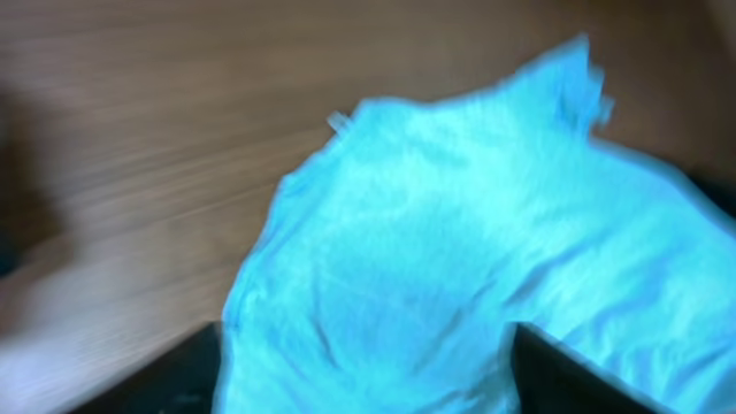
Input: What is the depth value of the spot at 566,64? Give it in m. Reply in plain English.
Output: The camera is separated from the spot at 566,64 by 0.514 m.
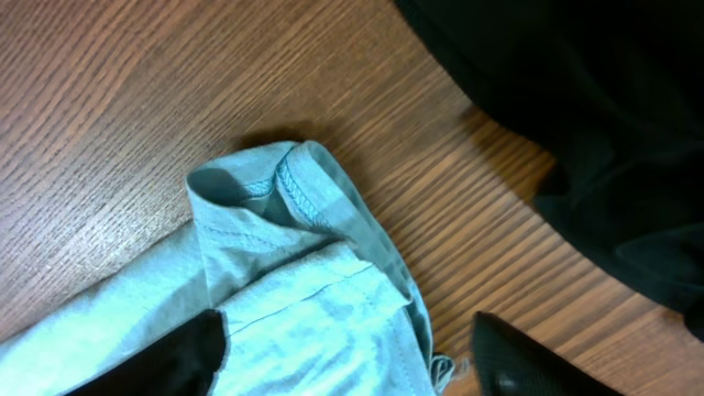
Input: What is the depth value of the spot at 392,173? Give it in m. Reply in plain English.
Output: The camera is separated from the spot at 392,173 by 0.166 m.
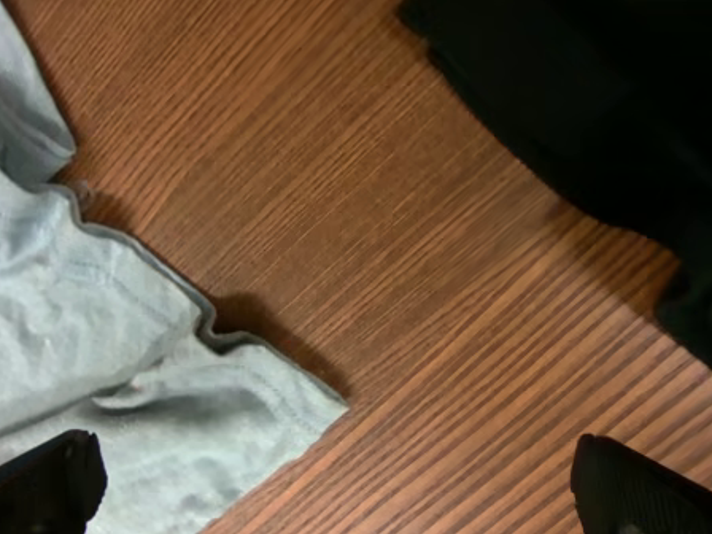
Input: What is the depth value of the spot at 625,104? Give it in m. Reply in plain English.
Output: The camera is separated from the spot at 625,104 by 0.179 m.
